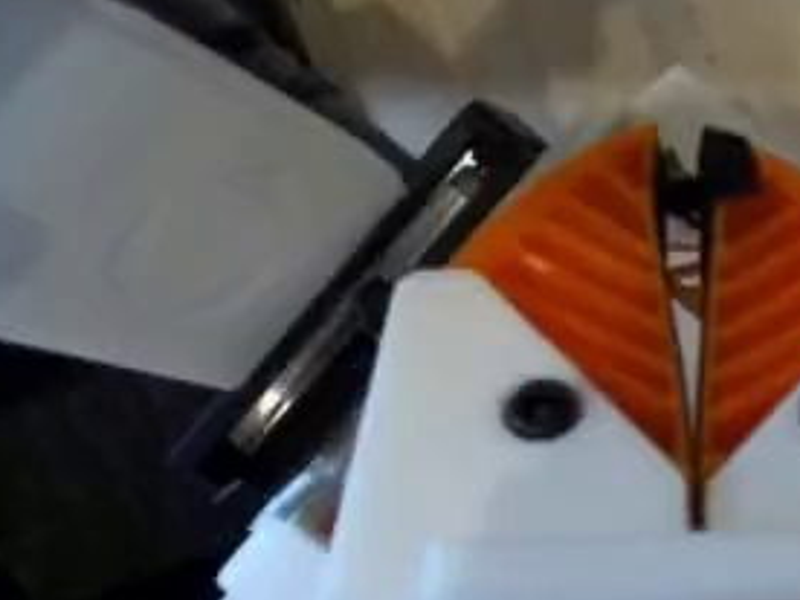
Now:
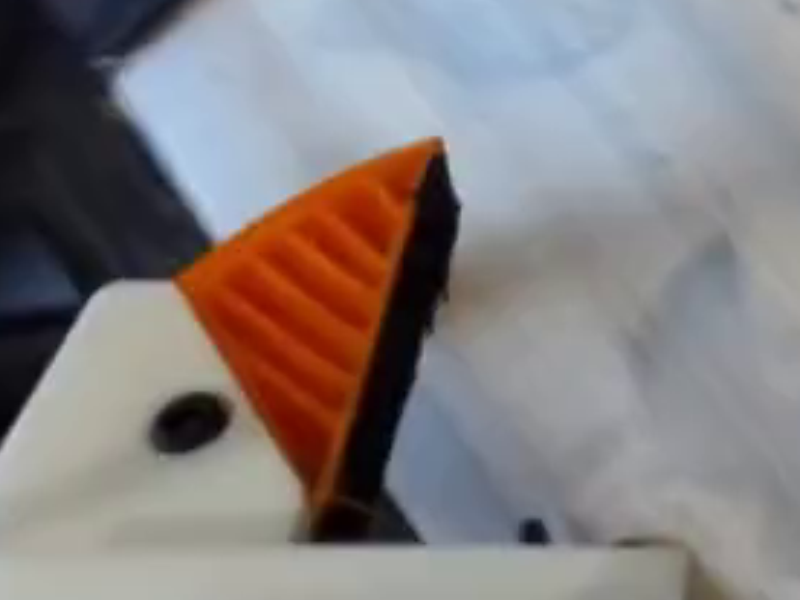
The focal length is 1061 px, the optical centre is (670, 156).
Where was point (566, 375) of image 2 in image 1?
out of view
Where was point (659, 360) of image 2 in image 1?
out of view
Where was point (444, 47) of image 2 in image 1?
hidden
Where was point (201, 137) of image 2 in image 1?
hidden
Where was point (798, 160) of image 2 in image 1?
out of view
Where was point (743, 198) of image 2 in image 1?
out of view
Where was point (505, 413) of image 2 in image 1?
out of view
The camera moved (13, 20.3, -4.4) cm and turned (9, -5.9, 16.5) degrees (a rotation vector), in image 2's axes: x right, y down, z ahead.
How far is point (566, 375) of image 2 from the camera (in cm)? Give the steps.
In image 1: out of view, so can't triangulate
Estimated depth ≈ 41.8 cm
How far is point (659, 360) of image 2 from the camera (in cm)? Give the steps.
In image 1: out of view, so can't triangulate
Estimated depth ≈ 41.1 cm
